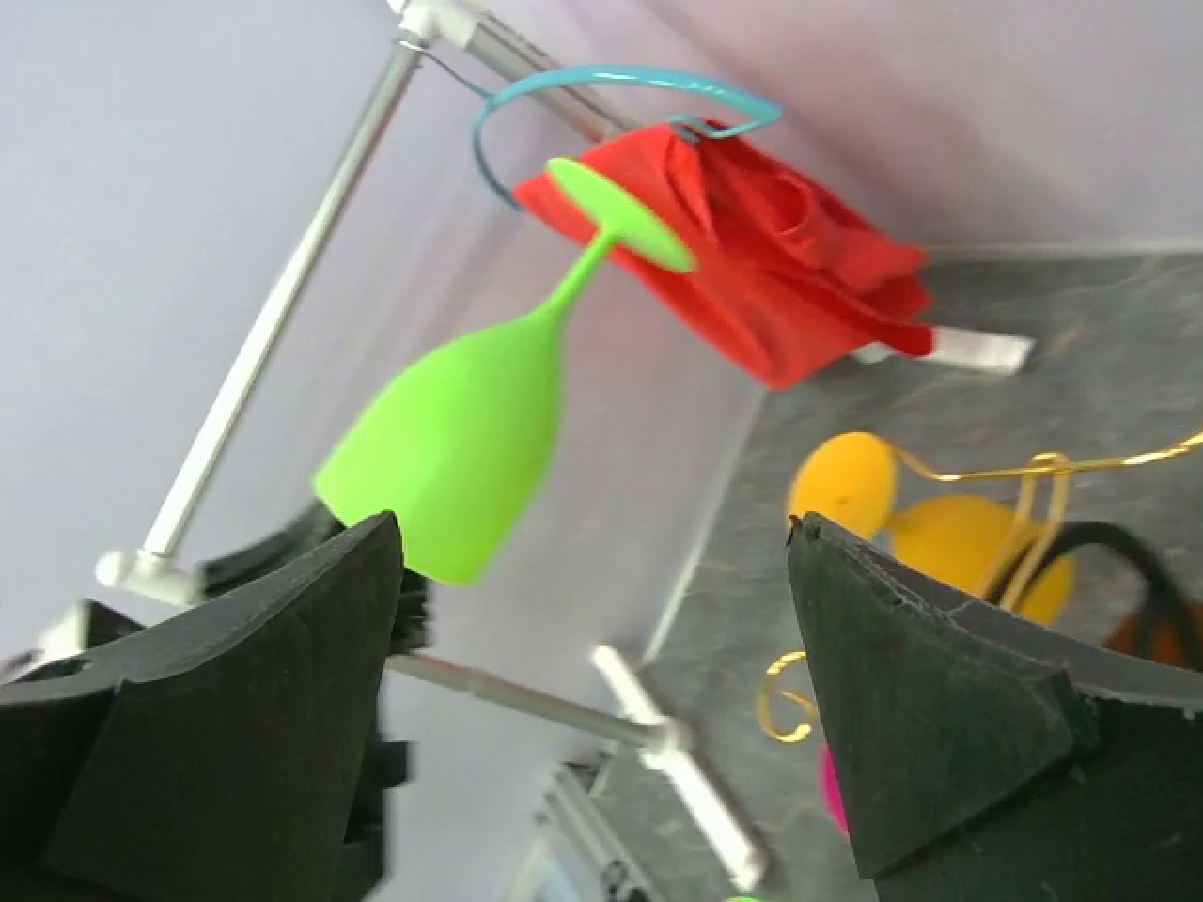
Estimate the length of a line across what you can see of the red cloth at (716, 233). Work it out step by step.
True size ≈ 28.5 cm
Edges: (590, 150), (882, 343)
Size in the image = √((882 - 590)² + (343 - 150)²) = 350 px
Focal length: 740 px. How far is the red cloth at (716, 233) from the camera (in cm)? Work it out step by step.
Distance = focal length × true size / size in the image = 740 × 28.5 / 350 = 60.3 cm
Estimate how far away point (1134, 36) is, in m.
0.403
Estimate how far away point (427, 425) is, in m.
0.284
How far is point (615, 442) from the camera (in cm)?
90.9
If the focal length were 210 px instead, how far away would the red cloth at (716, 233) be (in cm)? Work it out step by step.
Distance = focal length × true size / size in the image = 210 × 28.5 / 350 = 17.1 cm
